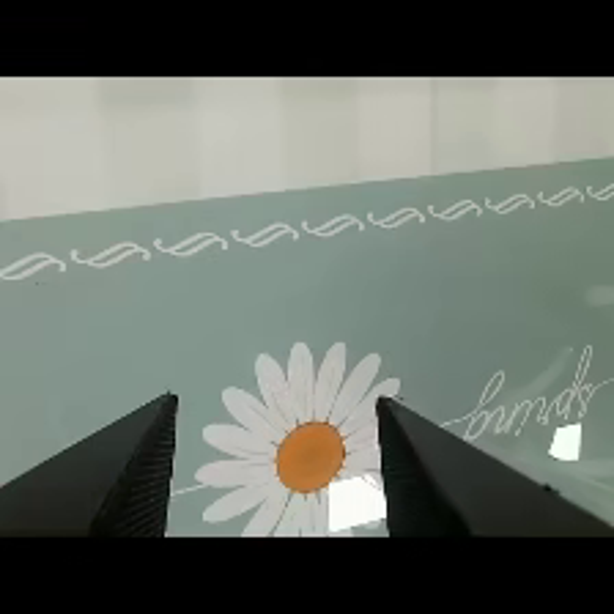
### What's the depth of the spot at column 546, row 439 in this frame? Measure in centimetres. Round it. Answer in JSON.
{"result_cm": 39}

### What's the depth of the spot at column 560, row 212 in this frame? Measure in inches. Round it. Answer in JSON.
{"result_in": 14}

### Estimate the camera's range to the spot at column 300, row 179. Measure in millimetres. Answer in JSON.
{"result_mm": 302}

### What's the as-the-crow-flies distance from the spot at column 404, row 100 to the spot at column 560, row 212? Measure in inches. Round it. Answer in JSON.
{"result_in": 5}

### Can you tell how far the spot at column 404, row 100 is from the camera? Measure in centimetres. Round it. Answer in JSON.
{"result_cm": 31}

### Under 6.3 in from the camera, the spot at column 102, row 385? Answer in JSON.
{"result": false}

